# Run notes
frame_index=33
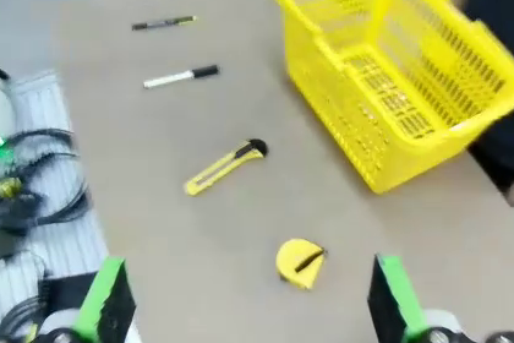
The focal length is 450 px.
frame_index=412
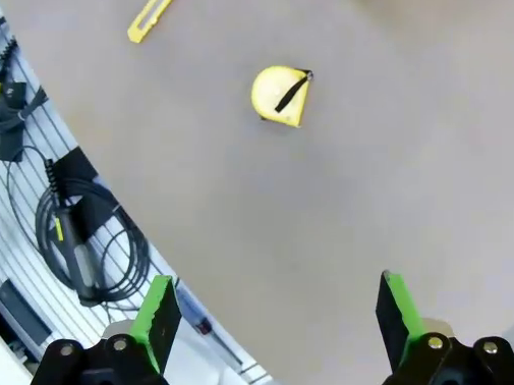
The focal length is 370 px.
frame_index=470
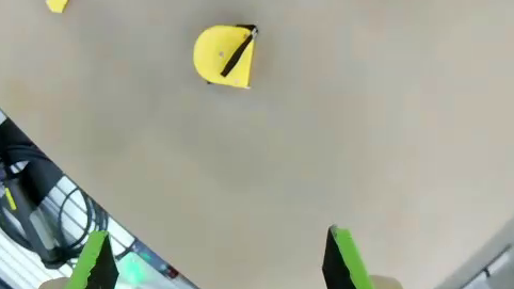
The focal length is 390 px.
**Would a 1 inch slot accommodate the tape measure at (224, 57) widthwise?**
No.

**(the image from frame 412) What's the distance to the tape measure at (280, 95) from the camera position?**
The distance between the lens and the tape measure at (280, 95) is 15.1 inches.

